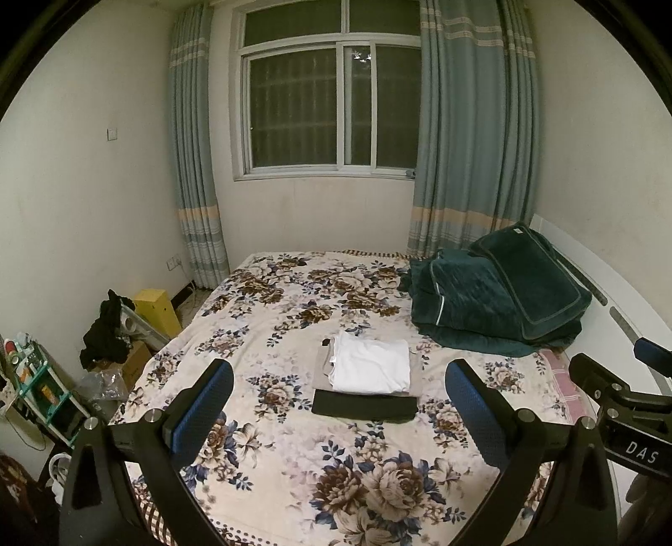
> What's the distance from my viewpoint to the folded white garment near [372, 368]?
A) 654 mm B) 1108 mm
A
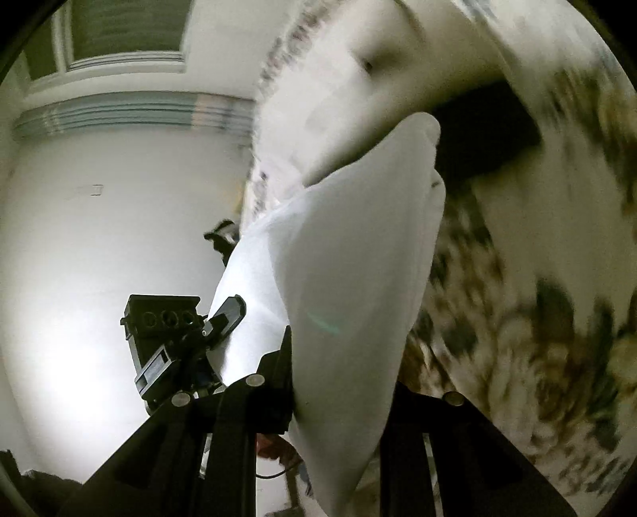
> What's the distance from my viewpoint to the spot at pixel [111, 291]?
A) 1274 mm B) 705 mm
A
